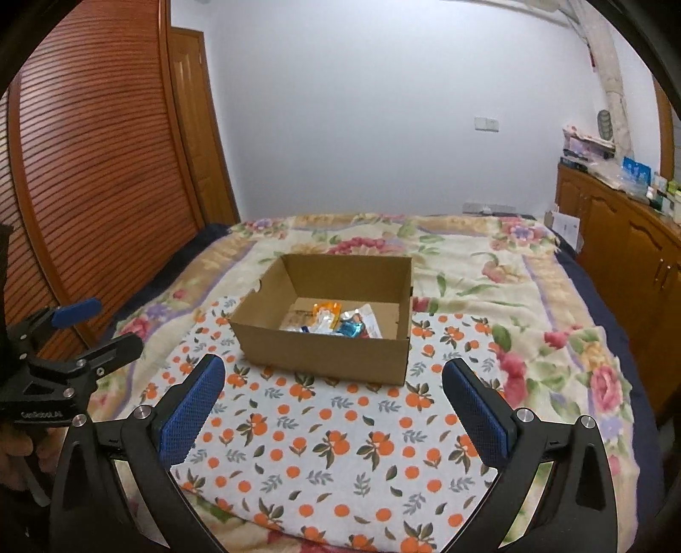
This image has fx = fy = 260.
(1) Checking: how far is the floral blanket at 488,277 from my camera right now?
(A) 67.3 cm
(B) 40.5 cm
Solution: A
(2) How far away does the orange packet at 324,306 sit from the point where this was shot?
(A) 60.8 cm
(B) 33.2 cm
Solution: A
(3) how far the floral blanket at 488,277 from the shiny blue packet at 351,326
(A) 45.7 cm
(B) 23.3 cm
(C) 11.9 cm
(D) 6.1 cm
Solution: A
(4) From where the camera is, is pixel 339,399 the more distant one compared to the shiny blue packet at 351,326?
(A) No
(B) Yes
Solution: A
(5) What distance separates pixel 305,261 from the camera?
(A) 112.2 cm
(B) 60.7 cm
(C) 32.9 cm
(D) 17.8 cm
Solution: B
